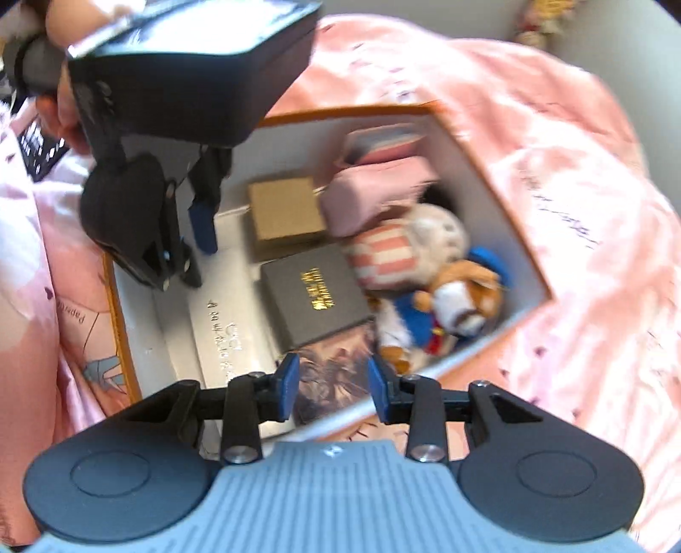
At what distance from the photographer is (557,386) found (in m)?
0.276

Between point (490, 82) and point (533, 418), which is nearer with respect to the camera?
point (533, 418)

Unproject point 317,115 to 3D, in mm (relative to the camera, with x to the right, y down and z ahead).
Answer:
(-15, -140, 235)

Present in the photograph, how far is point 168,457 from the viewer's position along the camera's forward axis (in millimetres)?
50

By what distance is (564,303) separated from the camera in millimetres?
306

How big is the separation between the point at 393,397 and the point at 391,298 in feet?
0.580

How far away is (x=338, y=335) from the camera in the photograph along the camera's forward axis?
250mm

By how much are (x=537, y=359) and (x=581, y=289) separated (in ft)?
0.335

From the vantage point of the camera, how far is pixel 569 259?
322mm

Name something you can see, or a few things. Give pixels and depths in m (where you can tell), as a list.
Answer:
- white glasses case (221, 328)
- picture-printed box (332, 379): 0.237 m
- gold box (285, 209): 0.259 m
- orange-rimmed white box (481, 187): 0.244 m

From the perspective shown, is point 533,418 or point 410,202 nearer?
point 533,418

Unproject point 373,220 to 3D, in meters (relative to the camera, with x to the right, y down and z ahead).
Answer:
(0.031, -0.055, 0.262)

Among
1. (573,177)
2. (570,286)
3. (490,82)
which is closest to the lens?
(570,286)

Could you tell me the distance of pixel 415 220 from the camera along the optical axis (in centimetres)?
25.2

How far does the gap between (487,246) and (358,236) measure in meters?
0.113

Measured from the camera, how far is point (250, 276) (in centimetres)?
26.5

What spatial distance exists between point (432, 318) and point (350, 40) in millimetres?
477

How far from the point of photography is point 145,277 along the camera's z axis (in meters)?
0.159
